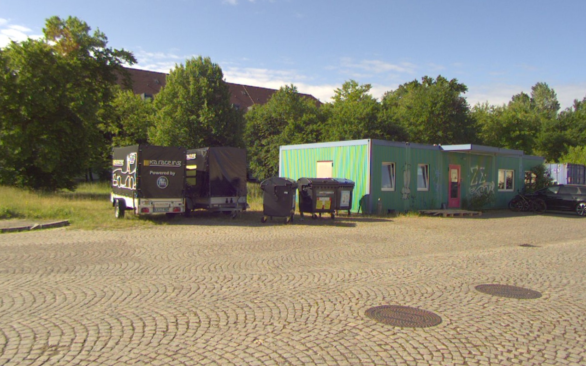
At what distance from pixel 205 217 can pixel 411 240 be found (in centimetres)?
673

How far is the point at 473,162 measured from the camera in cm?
2401

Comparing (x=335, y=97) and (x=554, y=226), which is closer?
(x=554, y=226)

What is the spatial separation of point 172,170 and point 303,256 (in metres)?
6.98

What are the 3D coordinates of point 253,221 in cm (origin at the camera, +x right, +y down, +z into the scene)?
(-123, 113, 1394)

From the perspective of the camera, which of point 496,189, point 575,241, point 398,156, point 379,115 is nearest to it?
point 575,241

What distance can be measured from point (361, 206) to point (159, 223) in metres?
8.99

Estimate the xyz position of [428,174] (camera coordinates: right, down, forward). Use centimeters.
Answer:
(626, -36, 2157)

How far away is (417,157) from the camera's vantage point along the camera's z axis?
20.9m

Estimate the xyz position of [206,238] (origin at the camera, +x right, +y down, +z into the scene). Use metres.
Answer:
(-2.01, 1.22, 10.37)

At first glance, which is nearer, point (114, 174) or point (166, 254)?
point (166, 254)

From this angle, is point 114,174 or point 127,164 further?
point 114,174

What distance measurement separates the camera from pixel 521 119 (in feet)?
233

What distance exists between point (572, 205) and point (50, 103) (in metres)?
29.1

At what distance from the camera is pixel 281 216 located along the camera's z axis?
14447 mm

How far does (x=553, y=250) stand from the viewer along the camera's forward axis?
990 cm

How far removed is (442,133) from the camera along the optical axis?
55.3 metres

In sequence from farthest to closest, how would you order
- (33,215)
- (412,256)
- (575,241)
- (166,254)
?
(33,215)
(575,241)
(412,256)
(166,254)

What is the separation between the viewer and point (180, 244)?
367 inches

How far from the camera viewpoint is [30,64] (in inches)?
1164

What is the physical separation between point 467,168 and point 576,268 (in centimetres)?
1634

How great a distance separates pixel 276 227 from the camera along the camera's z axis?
12673mm

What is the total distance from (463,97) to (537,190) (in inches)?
1589
